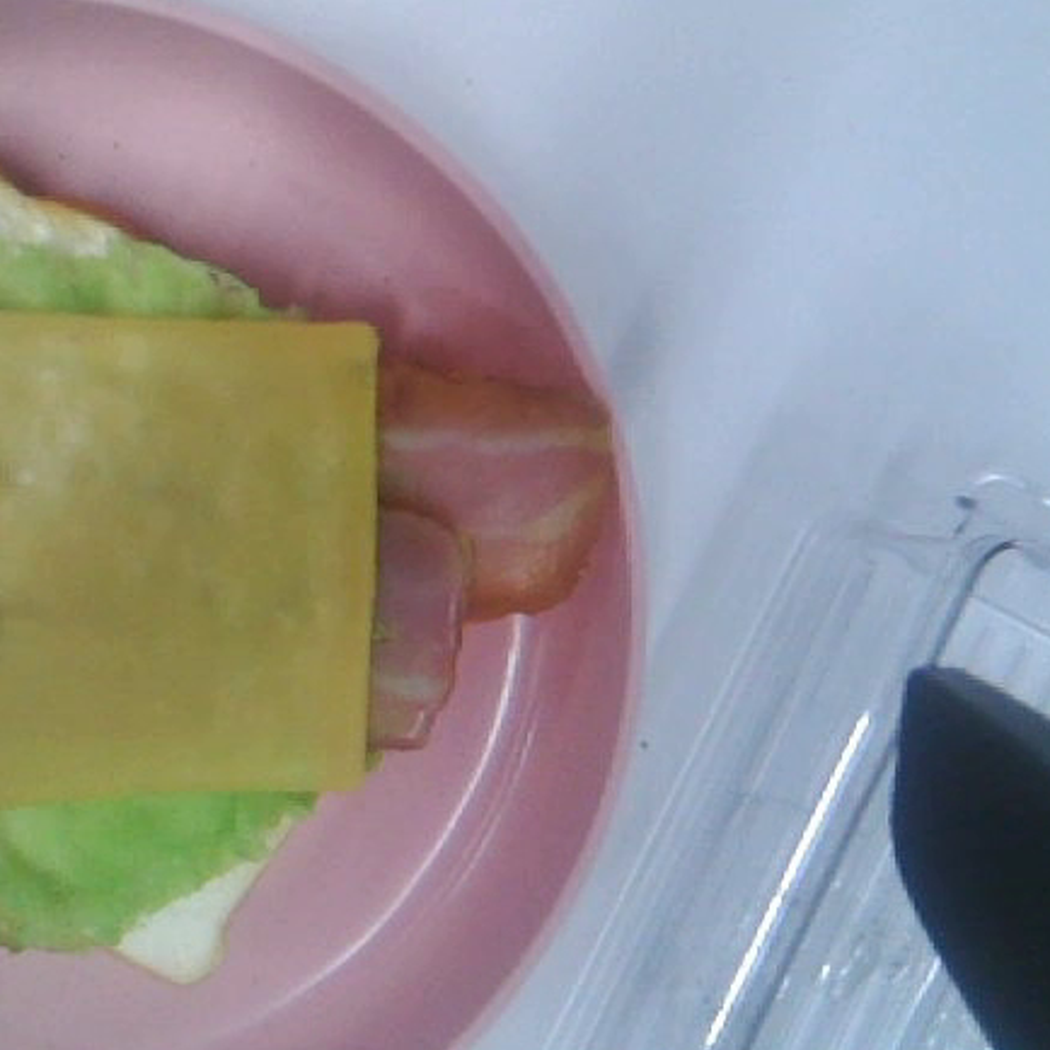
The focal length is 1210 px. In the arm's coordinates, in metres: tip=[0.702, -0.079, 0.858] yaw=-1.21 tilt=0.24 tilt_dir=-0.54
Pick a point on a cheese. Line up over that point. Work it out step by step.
Cheese: at (85, 547)
Spot straight below the gripper: (319, 546)
Gap right in the image ≈ -0.037 m
Gap up in the image ≈ 0.002 m
Image right, in the arm's axes = (cos(yaw), sin(yaw)) = (cos(-1.21), sin(-1.21)) = (0.353, -0.936)
Image up, in the arm's axes = (-sin(yaw), cos(yaw)) = (0.936, 0.353)
Move = gap right · image right + gap up · image up = -0.037 · (0.353, -0.936) + 0.002 · (0.936, 0.353) = (-0.011, 0.035) m
Target = tip + move = (0.702, -0.079) + (-0.011, 0.035) = (0.691, -0.044) m
Distance to move = √((-0.011)² + 0.035²) = 0.037 m
Lined up before the move (within 0.02 m)? 0.037 ≥ 0.02, so no
